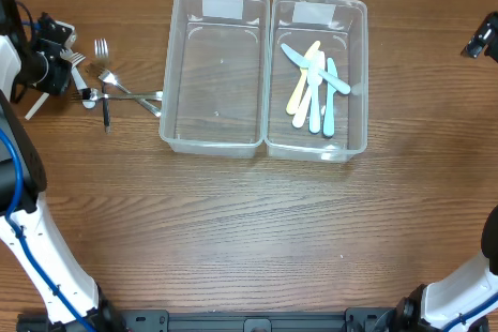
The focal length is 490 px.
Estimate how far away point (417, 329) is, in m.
0.693
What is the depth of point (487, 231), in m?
0.535
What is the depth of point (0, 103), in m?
0.523
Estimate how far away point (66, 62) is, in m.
0.869
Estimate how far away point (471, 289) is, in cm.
58.0
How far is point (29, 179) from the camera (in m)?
0.542
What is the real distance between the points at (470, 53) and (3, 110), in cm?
59.9
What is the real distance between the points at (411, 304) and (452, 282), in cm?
10.5
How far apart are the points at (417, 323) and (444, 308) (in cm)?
6.4
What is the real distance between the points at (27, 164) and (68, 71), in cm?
37.0
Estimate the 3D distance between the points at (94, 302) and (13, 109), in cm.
29.1
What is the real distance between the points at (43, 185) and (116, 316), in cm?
26.0
